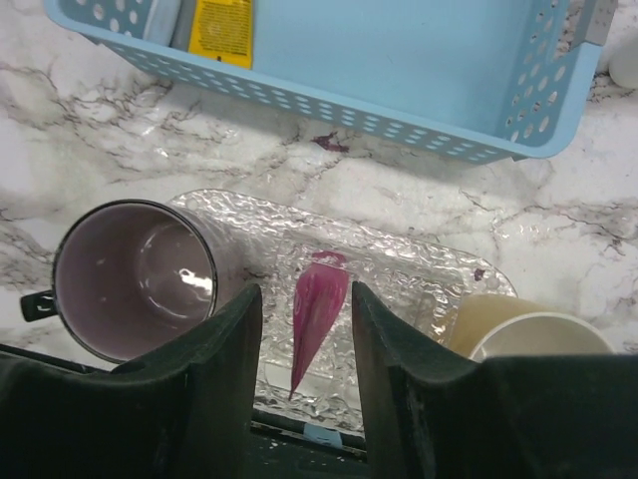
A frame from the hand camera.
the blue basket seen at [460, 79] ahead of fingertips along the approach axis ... 192 millimeters
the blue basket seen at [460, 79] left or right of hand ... right
